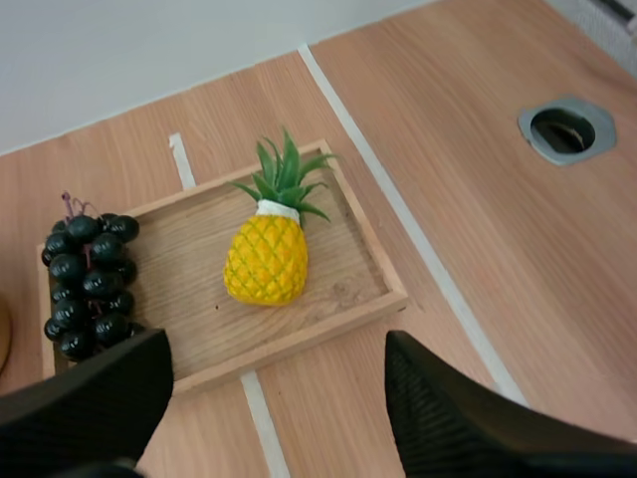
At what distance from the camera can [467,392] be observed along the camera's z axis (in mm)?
77

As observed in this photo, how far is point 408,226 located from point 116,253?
0.226m

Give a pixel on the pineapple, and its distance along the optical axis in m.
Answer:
[268, 261], 0.252 m

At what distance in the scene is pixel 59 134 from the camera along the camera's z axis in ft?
1.349

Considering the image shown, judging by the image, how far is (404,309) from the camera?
295 mm

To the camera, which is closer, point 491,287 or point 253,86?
point 491,287

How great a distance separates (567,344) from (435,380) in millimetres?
249

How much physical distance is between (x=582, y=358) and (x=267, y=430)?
22.6cm

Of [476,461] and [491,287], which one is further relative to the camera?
[491,287]

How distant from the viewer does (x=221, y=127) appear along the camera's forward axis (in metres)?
0.395

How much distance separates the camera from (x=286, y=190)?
27.8 centimetres

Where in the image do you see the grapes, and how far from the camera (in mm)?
[89,284], 263 mm

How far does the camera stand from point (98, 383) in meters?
0.081

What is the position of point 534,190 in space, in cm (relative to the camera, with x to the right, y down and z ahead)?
(18.4, -4.4, 33.1)

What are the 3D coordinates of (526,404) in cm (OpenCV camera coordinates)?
(13.8, 11.0, 25.9)

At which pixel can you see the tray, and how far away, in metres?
(373, 288), 0.297 metres

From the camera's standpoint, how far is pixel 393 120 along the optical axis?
37.8 centimetres

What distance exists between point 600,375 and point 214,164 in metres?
0.357

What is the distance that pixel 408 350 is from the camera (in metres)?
0.099
